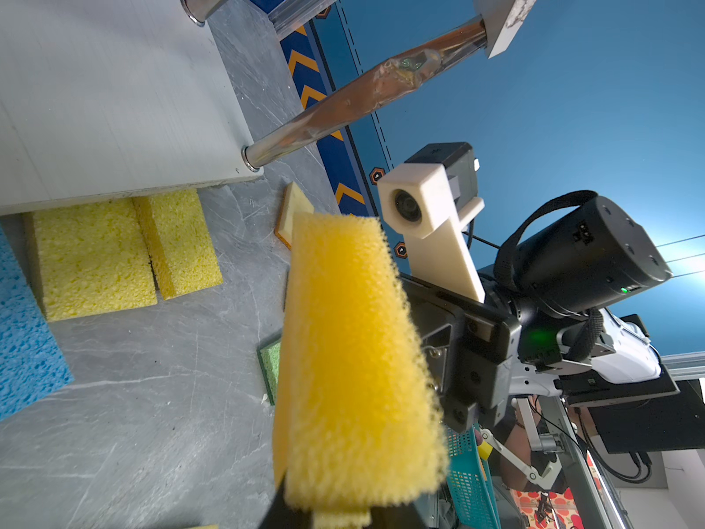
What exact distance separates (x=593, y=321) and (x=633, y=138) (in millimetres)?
623

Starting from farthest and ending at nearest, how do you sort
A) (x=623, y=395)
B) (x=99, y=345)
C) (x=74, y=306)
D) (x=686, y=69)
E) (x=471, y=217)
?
(x=686, y=69) > (x=623, y=395) > (x=99, y=345) > (x=74, y=306) > (x=471, y=217)

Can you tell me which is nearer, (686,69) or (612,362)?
(612,362)

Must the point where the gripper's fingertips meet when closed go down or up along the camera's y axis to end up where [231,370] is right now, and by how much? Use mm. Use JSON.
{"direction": "down", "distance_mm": 65}

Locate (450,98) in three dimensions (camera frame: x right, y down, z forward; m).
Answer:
(0.224, -0.357, 0.686)

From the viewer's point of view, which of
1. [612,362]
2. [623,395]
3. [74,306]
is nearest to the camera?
[74,306]

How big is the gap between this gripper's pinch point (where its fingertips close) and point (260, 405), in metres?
0.311

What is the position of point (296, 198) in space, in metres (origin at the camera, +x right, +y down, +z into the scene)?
(-0.103, -0.112, 0.528)

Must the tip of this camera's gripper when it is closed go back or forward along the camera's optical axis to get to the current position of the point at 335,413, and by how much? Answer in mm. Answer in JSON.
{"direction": "back", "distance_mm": 37}

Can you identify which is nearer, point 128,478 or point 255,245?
point 128,478

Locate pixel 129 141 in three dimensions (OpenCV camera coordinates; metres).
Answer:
(-0.173, -0.089, 0.221)

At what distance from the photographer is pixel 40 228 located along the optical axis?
0.198m

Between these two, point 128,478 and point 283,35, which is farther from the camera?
point 283,35

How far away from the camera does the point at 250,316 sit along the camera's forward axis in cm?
38.6

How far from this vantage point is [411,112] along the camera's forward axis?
71.6 centimetres

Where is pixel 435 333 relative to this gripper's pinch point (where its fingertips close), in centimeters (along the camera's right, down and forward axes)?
(4.9, -1.5, 6.6)

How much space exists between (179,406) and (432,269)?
26.0 cm

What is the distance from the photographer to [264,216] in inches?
18.21

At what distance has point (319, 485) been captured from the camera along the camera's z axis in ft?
0.170

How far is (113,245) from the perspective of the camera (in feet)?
0.787

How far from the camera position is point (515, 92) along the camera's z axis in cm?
64.9

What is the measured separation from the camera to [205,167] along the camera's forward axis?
0.939 feet

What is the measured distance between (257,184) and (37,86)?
0.296m

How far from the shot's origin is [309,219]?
0.094 meters

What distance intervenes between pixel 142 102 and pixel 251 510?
1.271 ft

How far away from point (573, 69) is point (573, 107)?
6.8 centimetres

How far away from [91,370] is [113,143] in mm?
161
